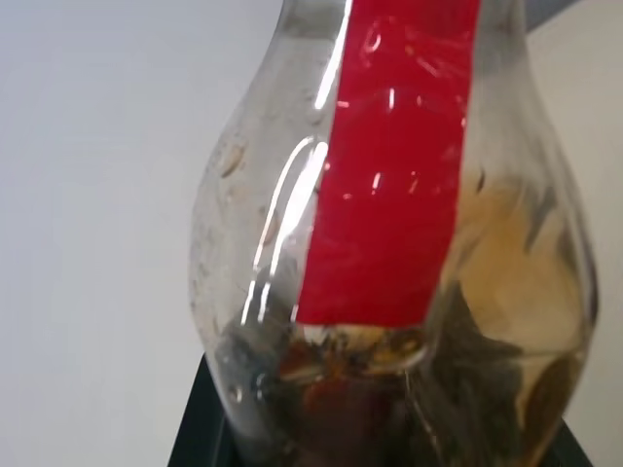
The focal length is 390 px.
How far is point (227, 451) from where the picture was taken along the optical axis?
0.063 metres

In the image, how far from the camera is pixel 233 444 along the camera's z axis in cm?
6.5

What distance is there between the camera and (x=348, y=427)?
0.070 metres
